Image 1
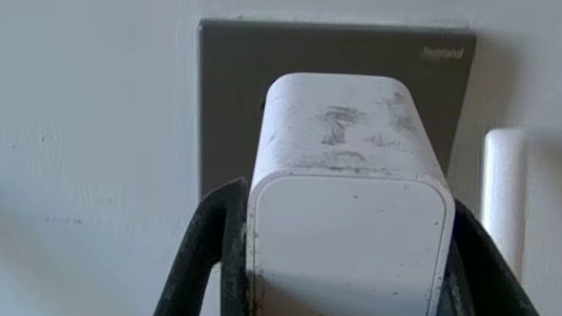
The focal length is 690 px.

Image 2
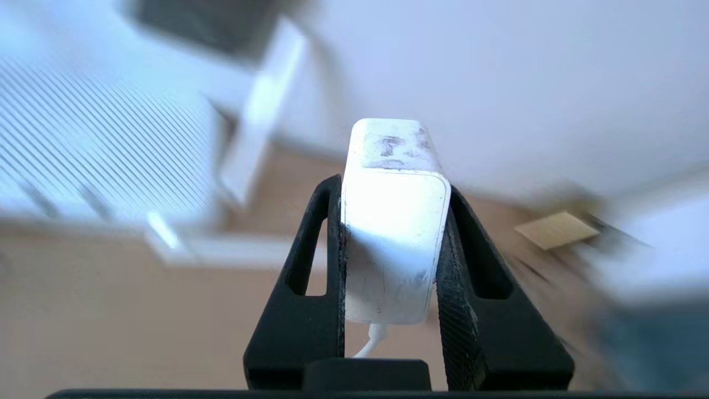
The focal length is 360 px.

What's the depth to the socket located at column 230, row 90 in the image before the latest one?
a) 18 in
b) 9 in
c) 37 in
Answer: b
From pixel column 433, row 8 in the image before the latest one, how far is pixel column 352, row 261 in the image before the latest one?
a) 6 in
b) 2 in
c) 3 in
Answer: a
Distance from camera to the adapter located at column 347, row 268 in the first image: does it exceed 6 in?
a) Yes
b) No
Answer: b
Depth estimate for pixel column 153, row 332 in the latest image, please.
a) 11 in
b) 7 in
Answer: a
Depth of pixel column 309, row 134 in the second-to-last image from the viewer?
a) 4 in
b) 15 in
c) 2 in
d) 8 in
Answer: a
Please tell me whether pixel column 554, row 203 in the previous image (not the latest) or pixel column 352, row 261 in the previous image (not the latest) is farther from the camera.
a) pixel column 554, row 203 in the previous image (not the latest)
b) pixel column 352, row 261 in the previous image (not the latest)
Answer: a
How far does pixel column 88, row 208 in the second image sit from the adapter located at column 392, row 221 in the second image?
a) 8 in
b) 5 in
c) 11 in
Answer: c
